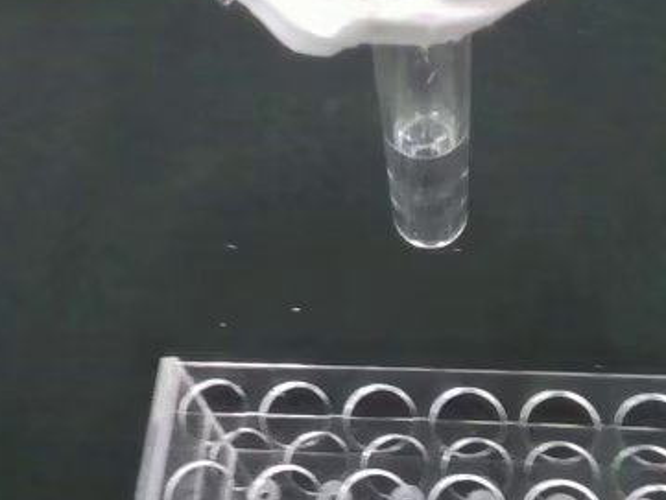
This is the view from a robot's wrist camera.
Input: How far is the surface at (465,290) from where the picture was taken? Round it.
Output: 16 in
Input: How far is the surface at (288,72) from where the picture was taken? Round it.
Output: 18 in
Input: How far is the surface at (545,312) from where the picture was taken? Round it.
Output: 16 in
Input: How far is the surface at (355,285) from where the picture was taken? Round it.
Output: 16 in
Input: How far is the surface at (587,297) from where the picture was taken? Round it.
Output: 16 in
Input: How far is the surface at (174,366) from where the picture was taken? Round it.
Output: 13 in
